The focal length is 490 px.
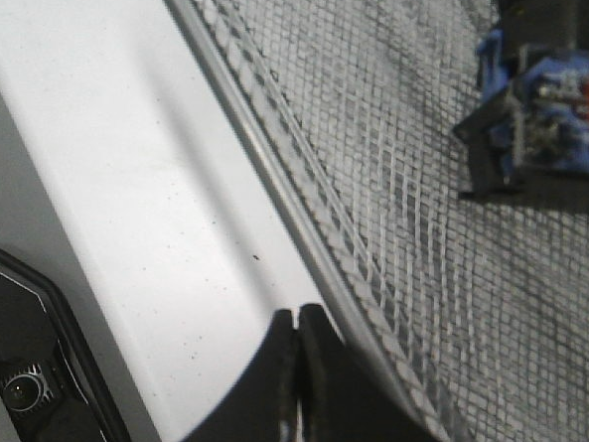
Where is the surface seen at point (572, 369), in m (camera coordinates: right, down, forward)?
(0.116, 0.062, 0.208)

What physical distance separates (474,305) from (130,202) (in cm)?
14.9

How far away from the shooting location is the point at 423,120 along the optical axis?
21.9 cm

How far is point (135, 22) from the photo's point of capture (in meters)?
0.222

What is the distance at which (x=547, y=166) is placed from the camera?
9.4cm

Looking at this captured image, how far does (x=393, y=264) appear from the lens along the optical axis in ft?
0.668

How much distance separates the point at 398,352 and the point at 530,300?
0.064 metres

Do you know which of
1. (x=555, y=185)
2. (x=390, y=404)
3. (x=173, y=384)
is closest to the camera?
(x=390, y=404)

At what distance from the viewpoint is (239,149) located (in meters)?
0.213

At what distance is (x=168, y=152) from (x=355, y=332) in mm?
108

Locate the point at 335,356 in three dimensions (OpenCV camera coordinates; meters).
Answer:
(0.007, 0.024, 0.089)

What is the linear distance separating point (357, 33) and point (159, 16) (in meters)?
0.091

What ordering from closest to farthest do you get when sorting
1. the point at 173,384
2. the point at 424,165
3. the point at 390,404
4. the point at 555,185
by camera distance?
the point at 390,404 → the point at 555,185 → the point at 173,384 → the point at 424,165

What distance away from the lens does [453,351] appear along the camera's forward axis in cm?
20.0

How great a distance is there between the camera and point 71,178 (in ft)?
0.661

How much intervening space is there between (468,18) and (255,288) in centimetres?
16.1

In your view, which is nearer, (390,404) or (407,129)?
(390,404)

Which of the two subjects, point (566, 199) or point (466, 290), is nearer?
point (566, 199)

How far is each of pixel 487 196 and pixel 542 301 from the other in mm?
122

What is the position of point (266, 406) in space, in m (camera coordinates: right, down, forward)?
(-0.004, 0.028, 0.074)

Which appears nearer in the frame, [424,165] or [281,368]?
[281,368]

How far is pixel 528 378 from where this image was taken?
0.204 meters

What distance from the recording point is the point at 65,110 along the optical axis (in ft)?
0.679
